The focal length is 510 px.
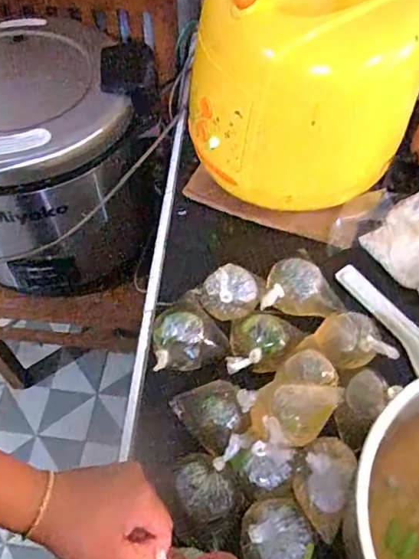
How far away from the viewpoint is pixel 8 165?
720 millimetres

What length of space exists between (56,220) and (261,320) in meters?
0.398

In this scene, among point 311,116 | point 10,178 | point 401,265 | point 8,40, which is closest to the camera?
point 311,116

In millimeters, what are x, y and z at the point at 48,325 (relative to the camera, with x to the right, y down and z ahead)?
(-341, 98, 1084)

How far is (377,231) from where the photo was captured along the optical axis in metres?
0.679

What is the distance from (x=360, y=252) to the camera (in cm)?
67.7

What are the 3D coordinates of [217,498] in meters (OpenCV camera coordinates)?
(0.008, 0.212, 0.494)

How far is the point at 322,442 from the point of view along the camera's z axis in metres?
0.514

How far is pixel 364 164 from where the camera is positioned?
2.141 feet

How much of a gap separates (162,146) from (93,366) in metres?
0.764

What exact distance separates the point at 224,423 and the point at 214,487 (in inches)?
2.54

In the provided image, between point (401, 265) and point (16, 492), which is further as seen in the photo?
point (401, 265)

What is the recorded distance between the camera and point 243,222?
74.8 centimetres

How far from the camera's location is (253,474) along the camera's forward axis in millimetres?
504

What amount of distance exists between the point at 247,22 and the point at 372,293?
1.163 ft

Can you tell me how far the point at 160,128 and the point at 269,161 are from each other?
259 mm

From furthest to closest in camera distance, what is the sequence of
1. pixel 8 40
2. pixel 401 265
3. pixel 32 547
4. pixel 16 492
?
pixel 32 547 > pixel 8 40 > pixel 401 265 > pixel 16 492

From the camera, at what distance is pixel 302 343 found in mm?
601

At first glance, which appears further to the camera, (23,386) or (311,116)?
(23,386)

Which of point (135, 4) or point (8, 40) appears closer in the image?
point (8, 40)

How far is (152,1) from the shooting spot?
983mm

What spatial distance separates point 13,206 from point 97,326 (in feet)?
1.317

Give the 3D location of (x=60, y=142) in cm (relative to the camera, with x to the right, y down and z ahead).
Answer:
(-21.3, -19.7, 73.7)
